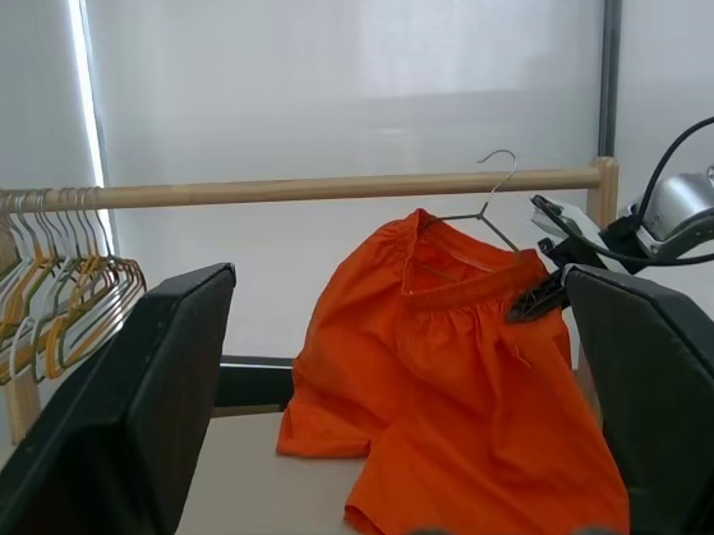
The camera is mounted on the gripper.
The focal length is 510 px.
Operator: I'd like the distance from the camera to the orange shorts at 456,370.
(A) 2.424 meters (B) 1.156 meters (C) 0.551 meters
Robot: (C)
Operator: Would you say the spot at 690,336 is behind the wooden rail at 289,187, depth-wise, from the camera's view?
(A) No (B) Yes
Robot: (A)
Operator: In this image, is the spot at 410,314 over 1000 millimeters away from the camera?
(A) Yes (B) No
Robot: (B)
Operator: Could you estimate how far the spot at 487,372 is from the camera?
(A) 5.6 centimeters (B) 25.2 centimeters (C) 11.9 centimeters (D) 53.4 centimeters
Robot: (D)
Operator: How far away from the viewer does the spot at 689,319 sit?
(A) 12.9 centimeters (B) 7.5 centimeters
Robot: (B)
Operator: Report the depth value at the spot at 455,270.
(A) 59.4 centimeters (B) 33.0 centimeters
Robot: (A)
